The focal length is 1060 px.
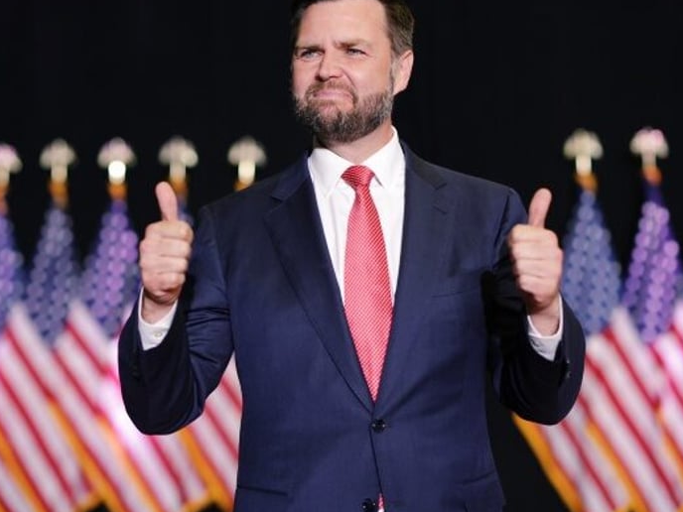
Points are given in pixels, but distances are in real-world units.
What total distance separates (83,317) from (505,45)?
229cm

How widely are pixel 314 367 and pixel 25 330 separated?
3.52m

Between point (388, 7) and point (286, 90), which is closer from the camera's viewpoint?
point (388, 7)

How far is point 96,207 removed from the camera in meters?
4.96

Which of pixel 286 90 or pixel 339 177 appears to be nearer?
pixel 339 177

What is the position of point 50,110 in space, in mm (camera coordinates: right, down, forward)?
(-1365, -681, 4957)

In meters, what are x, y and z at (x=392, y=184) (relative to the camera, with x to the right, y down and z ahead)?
(0.09, -0.12, 1.79)

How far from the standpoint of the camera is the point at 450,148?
478 centimetres

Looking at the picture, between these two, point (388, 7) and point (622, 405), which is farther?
point (622, 405)

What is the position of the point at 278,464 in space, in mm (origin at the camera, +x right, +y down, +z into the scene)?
(-96, 317, 1614)

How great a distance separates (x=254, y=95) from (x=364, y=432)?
3.48 m

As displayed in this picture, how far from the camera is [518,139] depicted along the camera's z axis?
4826 millimetres

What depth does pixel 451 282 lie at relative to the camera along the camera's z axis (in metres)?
1.65

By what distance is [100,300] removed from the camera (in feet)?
16.0

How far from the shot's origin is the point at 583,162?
4790 mm

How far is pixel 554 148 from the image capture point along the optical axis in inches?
190

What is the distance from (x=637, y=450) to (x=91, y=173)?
276 centimetres

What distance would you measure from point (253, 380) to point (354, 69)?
54cm

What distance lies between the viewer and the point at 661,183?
16.0 ft

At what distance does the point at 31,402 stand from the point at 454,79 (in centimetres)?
240

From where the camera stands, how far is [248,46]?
4.93 metres
